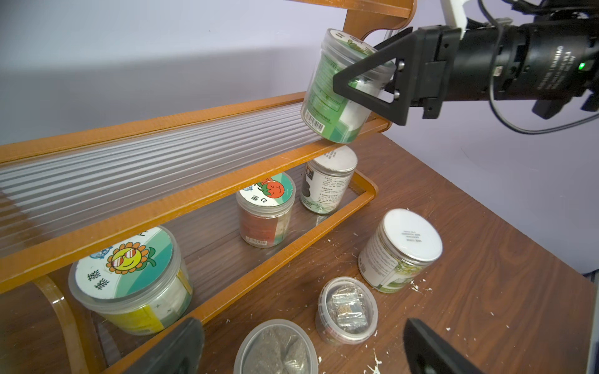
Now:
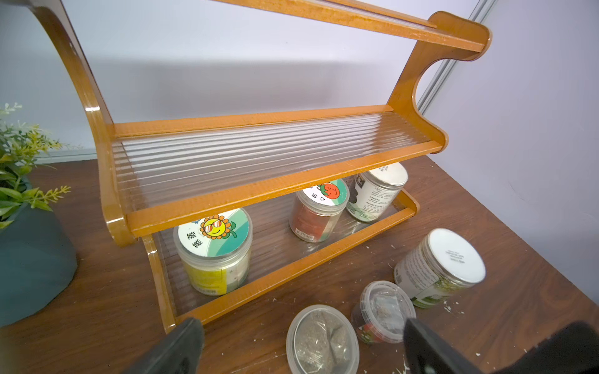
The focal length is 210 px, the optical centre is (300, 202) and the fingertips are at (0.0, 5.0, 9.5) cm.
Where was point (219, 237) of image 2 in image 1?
[133, 269]
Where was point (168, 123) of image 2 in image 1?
[47, 141]
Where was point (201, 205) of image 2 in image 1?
[79, 241]
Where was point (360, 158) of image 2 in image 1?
[297, 149]
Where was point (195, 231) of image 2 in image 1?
[99, 269]
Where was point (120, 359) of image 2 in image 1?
out of view
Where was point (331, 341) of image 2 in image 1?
[285, 360]
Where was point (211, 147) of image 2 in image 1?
[110, 162]
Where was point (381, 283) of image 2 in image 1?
[339, 280]
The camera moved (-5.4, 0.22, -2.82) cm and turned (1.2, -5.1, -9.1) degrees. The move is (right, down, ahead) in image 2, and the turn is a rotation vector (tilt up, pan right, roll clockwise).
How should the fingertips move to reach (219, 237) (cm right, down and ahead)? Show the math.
Match in image 1: (133, 269)
Lens distortion: small
Without the rotation = (133, 269) rotated by (-1.2, 5.1, 9.1) degrees = (153, 245)
Shift in x = 153 − 219 = -66 px
Pixels from centre = 153 − 300 = -147 px
Depth = (focal length × move right − pixels from centre × move ahead) / shift = (210 × (-5.4) − (-147) × (-2.82)) / (-66) = (-1134 − 414.54) / (-66) = -1548.54 / (-66) = 23.5 cm
Right of the camera ≈ -9.0 cm
Down from the camera ≈ 3.6 cm
Offset = (right, down, depth) − fingertips = (-9.0, 3.6, 23.5) − (0.0, 5.0, 9.5) = (-9.0, -1.4, 14.0) cm
Between the fingers? no
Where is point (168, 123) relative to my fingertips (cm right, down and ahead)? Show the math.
Match in image 1: (47, 141)
Lens distortion: small
Without the rotation = (47, 141) rotated by (-1.2, 5.1, 9.1) degrees = (101, 117)
Shift in x = 101 − 168 = -67 px
Pixels from centre = 101 − 300 = -199 px
Depth = (focal length × move right − pixels from centre × move ahead) / shift = (210 × (-5.4) − (-199) × (-2.82)) / (-67) = (-1134 − 561.18) / (-67) = -1695.18 / (-67) = 25.3 cm
Right of the camera ≈ -15.9 cm
Down from the camera ≈ -8.9 cm
Offset = (right, down, depth) − fingertips = (-15.9, -8.9, 25.3) − (0.0, 5.0, 9.5) = (-15.9, -13.9, 15.8) cm
Between the fingers? no
